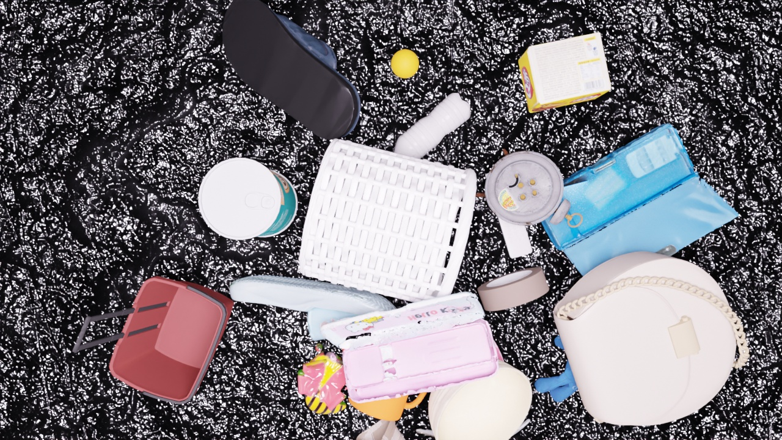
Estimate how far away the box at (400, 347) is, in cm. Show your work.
Edge pixels: (342, 366), (491, 331)
Physical size across the line of sight ≈ 18.8 cm
Size in pixels = √((491 - 342)² + (366 - 331)²) = 153 px
Focal length ≈ 560 px
Distance from the camera = focal length · physical size / size in pixels = 560 · 18.8 / 153 = 68.8 cm
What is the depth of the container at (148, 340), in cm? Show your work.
Edge pixels: (85, 319), (206, 372)
Physical size across the line of sight ≈ 17.0 cm
Size in pixels = √((206 - 85)² + (372 - 319)²) = 132 px
Distance from the camera = focal length · physical size / size in pixels = 560 · 17.0 / 132 = 72.1 cm
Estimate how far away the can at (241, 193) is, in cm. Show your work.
Edge pixels: (197, 198), (297, 198)
Physical size across the line of sight ≈ 13.3 cm
Size in pixels = 297 - 197 = 100 px
Distance from the camera = focal length · physical size / size in pixels = 560 · 13.3 / 100 = 74.5 cm
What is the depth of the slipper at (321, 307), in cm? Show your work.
Edge pixels: (237, 279), (391, 310)
Physical size across the line of sight ≈ 21.8 cm
Size in pixels = √((391 - 237)² + (310 - 279)²) = 157 px
Distance from the camera = focal length · physical size / size in pixels = 560 · 21.8 / 157 = 77.8 cm
